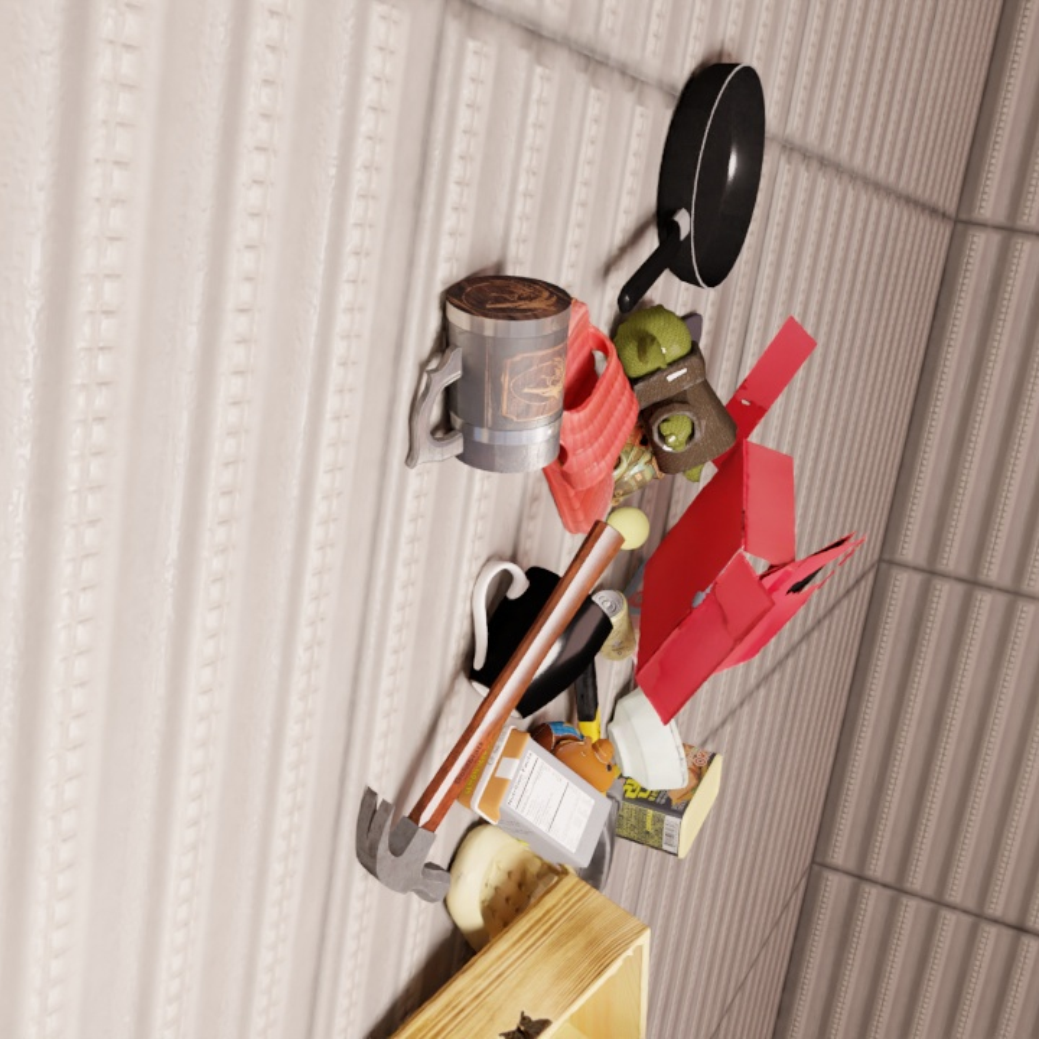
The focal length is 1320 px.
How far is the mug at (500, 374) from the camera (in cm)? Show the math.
Endpoints: (489, 275), (489, 471)
True size ≈ 12.7 cm
Apparent size = 471 − 275 = 196 px
Distance = focal length × true size / apparent size = 1320 × 12.7 / 196 = 85.5 cm
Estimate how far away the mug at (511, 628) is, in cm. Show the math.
Endpoints: (533, 566), (533, 714)
True size ≈ 11.4 cm
Apparent size = 714 − 566 = 148 px
Distance = focal length × true size / apparent size = 1320 × 11.4 / 148 = 101.7 cm
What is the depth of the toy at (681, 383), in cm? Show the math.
Endpoints: (636, 309), (697, 480)
True size ≈ 15.7 cm
Apparent size = √((697 − 636)² + (480 − 309)²) = 182 px
Distance = focal length × true size / apparent size = 1320 × 15.7 / 182 = 113.9 cm
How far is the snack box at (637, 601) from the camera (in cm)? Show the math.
Endpoints: (622, 655), (707, 590)
True size ≈ 10.9 cm
Apparent size = √((707 − 622)² + (655 − 590)²) = 107 px
Distance = focal length × true size / apparent size = 1320 × 10.9 / 107 = 134.5 cm
